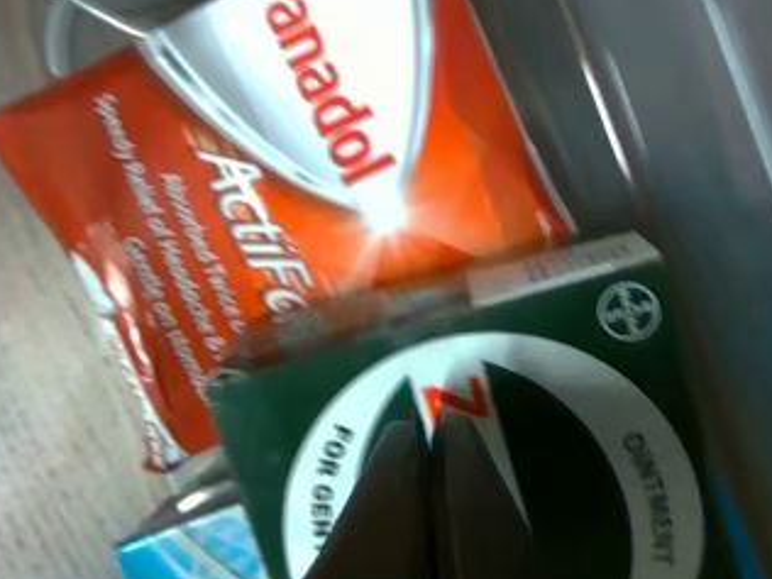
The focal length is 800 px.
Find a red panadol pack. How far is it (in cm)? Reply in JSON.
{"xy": [274, 164], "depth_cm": 12.2}
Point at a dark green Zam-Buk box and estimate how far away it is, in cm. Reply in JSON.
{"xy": [528, 348], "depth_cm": 9.9}
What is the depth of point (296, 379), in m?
0.099
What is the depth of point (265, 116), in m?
0.122
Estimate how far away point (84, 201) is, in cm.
12.7
